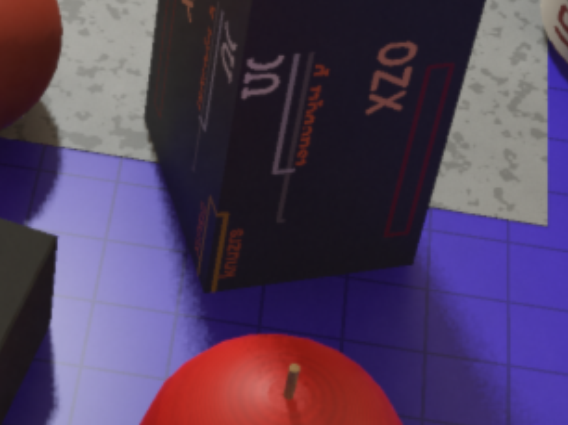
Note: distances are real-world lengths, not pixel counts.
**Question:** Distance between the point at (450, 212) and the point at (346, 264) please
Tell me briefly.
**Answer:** Around 0.045m, point to point.

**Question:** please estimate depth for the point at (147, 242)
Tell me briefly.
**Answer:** Its depth is about 0.569m.

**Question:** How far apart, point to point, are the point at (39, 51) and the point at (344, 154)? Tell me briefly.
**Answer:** About 0.096m apart.

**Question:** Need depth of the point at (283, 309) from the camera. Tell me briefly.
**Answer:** Around 0.559m.

